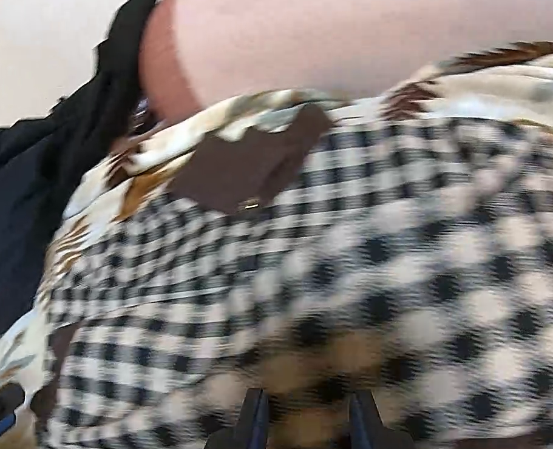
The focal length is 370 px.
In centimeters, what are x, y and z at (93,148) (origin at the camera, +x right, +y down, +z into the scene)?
(-26.0, -11.9, 48.3)

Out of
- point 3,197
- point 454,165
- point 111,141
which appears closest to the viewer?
point 454,165

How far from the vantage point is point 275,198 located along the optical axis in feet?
1.004

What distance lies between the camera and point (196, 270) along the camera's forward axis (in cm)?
28.5

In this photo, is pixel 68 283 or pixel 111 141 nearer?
pixel 68 283

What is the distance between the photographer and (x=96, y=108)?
48.2cm

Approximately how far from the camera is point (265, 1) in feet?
1.265

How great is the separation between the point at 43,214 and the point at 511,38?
0.605m

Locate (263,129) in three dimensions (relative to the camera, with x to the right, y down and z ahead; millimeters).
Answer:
(-16, -105, 404)

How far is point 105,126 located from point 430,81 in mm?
423

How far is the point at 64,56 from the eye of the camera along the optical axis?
73.6cm

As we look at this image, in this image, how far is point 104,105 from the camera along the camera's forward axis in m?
0.485

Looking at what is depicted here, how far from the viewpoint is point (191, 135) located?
17.34 inches

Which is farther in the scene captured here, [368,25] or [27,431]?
[368,25]

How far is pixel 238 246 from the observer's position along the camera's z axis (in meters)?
0.276

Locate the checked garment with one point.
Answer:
(374,249)

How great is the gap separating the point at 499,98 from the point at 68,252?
0.497 meters

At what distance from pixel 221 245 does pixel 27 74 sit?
897 mm
